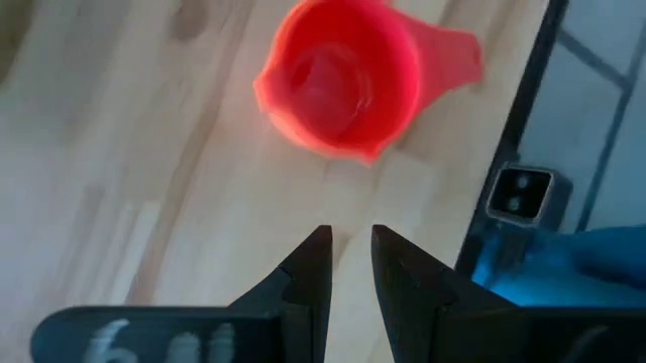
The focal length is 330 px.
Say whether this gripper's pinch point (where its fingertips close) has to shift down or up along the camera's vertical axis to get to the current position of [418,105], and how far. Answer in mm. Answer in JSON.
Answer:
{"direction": "up", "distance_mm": 63}

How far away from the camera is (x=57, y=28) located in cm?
16.8

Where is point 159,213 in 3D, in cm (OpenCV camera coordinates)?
(-9.9, 1.7, 19.4)

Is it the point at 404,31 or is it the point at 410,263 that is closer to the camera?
the point at 410,263

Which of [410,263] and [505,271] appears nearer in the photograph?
[410,263]

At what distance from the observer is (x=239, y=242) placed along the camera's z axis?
212 mm

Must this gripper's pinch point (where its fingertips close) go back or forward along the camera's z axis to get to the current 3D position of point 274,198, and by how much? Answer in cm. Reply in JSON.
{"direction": "forward", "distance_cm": 10.7}

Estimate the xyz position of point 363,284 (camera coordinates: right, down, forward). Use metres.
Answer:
(0.029, 0.076, 0.246)

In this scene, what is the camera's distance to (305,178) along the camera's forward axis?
0.729ft

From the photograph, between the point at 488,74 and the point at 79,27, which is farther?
the point at 488,74

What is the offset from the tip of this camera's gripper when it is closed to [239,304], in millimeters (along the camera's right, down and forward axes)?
(-26, 3, -49)

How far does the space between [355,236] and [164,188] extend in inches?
5.19

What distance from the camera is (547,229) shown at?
0.759 feet

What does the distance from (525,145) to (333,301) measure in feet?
0.703

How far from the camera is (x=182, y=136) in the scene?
194mm

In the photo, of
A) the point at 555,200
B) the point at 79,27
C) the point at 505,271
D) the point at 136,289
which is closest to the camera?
the point at 79,27

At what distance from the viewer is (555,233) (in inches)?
9.22

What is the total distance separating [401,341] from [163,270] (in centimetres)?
16.8

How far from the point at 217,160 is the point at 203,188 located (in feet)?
0.062

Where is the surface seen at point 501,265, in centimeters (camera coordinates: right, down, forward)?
(13.8, 6.4, 25.4)

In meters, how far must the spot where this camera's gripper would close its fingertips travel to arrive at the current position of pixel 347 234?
0.129

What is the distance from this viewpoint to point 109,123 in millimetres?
181

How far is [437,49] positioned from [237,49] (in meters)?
0.118

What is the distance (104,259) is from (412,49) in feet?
0.690

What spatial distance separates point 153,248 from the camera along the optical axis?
0.195 m

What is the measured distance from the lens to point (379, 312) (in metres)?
0.253

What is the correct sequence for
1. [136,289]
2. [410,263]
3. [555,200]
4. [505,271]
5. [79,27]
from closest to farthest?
[410,263]
[79,27]
[136,289]
[555,200]
[505,271]
